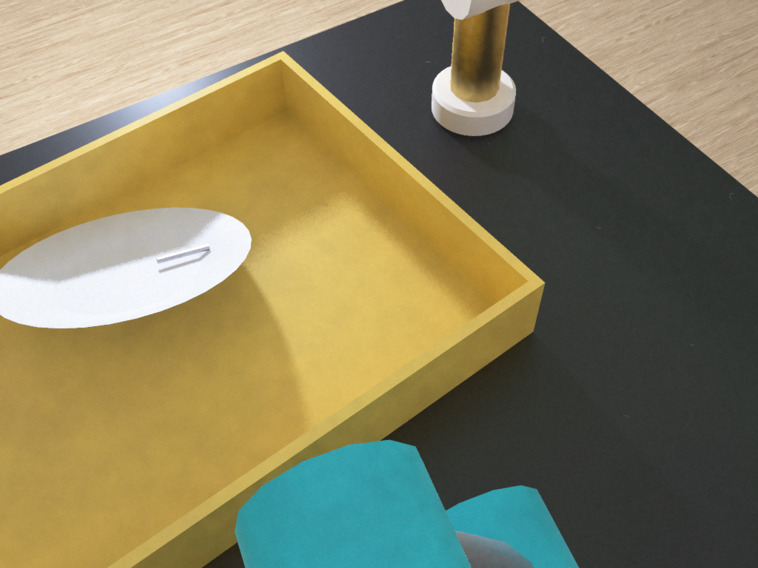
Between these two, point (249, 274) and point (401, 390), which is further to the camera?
point (249, 274)

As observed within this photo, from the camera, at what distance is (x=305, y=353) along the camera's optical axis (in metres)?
0.763

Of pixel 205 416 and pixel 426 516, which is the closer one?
pixel 426 516

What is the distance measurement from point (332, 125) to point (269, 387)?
0.296 meters

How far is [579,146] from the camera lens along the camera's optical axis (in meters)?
0.924

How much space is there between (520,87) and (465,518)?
0.626 metres

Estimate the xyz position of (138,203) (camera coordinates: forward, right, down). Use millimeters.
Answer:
(877, -250, -84)

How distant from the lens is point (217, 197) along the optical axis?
880 mm

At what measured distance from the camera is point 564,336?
2.542ft

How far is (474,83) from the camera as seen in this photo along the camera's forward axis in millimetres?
897

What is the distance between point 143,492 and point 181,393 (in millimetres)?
93

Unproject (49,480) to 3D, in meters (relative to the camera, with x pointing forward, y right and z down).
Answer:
(0.692, -0.271, 0.162)

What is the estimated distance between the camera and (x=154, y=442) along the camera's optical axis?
0.712 m

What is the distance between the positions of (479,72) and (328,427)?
43.6 centimetres

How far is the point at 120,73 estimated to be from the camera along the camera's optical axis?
209.8 centimetres

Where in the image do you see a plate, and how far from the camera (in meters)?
(121, 268), 0.794 meters

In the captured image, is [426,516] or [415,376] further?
[415,376]

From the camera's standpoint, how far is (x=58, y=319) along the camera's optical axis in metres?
0.700
